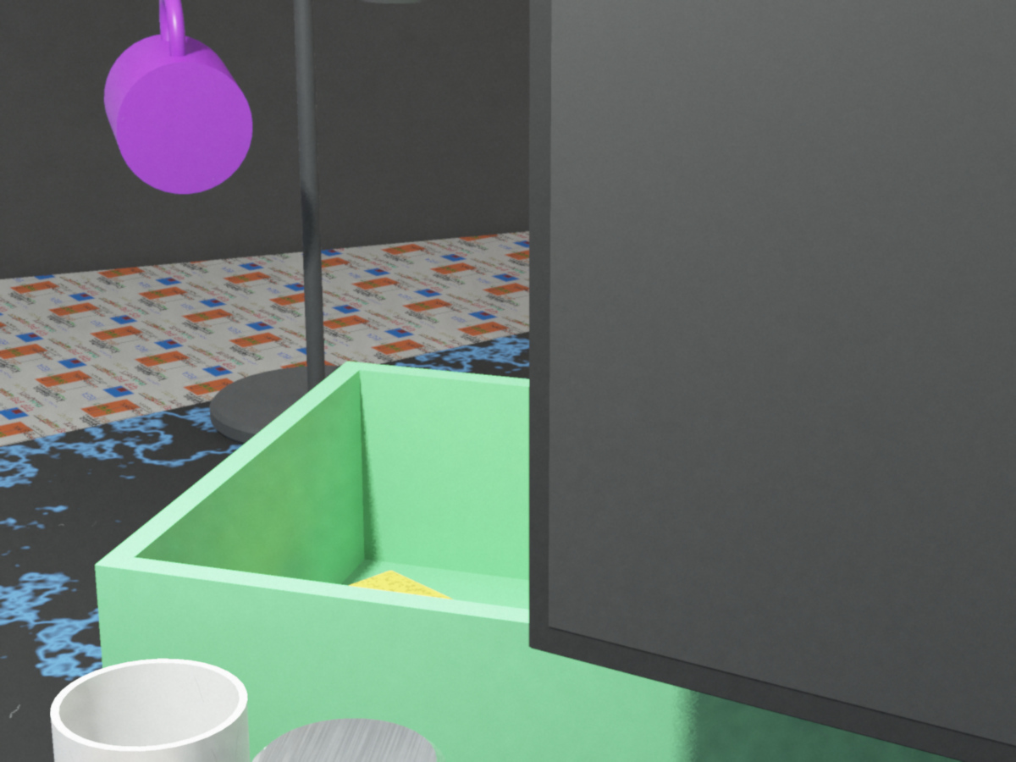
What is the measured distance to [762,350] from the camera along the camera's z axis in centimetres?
68.7

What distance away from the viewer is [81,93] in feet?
12.822

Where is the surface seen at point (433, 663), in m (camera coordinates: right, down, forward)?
(-0.032, 0.119, 0.856)

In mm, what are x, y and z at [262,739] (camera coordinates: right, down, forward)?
(-108, 159, 894)

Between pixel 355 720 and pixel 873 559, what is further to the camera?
pixel 355 720

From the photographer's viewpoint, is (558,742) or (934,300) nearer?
(934,300)

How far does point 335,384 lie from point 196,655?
26.5cm

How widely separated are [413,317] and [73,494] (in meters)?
2.440

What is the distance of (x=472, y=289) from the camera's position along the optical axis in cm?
389.1

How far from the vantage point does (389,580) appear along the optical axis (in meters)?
1.068

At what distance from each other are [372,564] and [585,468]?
46.0 centimetres

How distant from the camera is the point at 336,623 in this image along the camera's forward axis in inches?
34.01

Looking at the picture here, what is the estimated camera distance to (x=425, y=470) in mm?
1156

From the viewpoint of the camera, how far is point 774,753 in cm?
82.0

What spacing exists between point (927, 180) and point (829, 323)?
0.060 m

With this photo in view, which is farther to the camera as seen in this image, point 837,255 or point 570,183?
point 570,183

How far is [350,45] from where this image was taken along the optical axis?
13.313 feet
